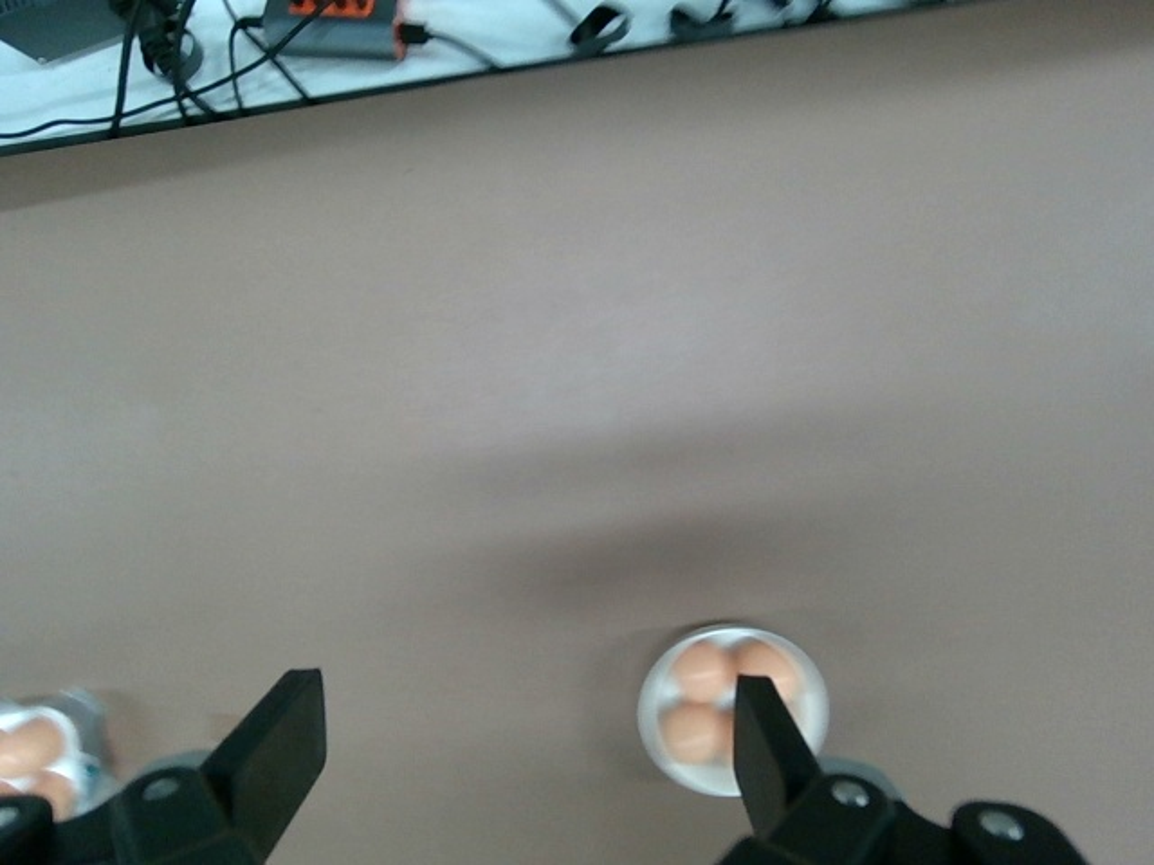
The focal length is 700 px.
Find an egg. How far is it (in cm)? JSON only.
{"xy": [704, 667], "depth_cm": 47.1}
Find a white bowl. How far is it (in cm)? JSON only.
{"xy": [711, 779], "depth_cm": 48.8}
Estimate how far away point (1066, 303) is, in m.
0.491
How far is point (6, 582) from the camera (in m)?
0.547
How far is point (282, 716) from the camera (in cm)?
12.8
